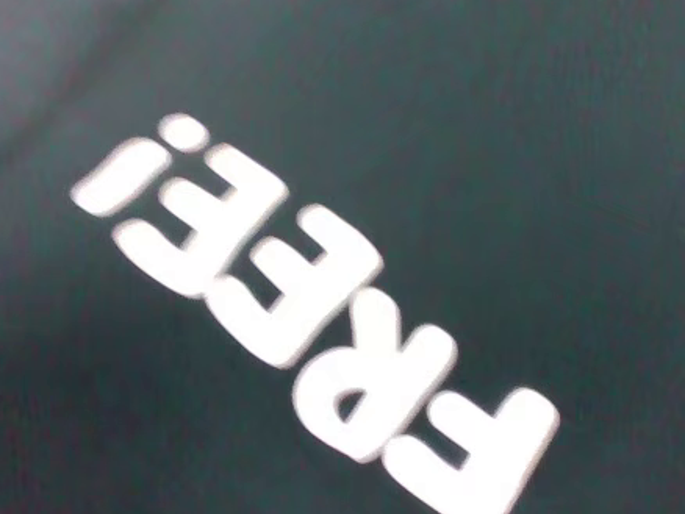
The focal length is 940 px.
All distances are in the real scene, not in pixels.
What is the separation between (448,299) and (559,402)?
0.156 ft

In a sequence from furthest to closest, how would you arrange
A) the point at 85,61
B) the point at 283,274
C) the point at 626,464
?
the point at 85,61
the point at 283,274
the point at 626,464

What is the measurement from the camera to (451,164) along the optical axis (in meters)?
0.326

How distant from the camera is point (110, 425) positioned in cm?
29.7

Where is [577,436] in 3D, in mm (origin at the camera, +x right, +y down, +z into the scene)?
(70, 54, 281)

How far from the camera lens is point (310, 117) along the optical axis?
0.340m

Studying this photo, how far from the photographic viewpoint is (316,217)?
12.67 inches

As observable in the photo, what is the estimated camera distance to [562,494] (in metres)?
0.273

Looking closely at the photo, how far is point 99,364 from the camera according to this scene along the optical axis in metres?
0.306

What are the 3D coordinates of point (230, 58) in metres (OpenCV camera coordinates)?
(-0.041, -0.074, 0.355)

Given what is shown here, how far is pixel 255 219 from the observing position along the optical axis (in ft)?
1.062

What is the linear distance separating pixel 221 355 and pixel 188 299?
0.93 inches

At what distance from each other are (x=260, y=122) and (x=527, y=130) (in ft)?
0.311

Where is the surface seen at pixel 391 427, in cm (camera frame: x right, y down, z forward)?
(1.5, 5.2, 28.7)

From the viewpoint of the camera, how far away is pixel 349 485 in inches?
11.06

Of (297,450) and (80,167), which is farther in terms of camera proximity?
(80,167)

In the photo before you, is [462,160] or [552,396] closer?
[552,396]

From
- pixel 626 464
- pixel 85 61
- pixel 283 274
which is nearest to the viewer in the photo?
pixel 626 464

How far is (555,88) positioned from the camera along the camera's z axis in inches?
13.24

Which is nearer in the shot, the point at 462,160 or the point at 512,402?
the point at 512,402

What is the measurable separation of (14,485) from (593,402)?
0.581 feet

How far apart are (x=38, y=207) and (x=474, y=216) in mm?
151

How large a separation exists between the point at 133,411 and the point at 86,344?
0.029 metres
